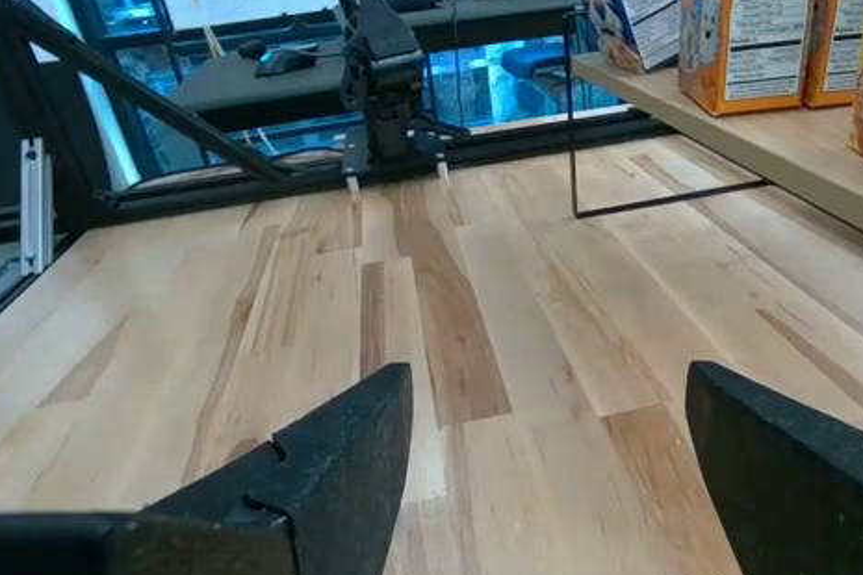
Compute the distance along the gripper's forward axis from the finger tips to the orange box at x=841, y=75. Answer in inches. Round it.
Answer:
8 in
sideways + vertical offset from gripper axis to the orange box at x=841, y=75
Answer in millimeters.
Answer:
Right: 149 mm, up: 48 mm
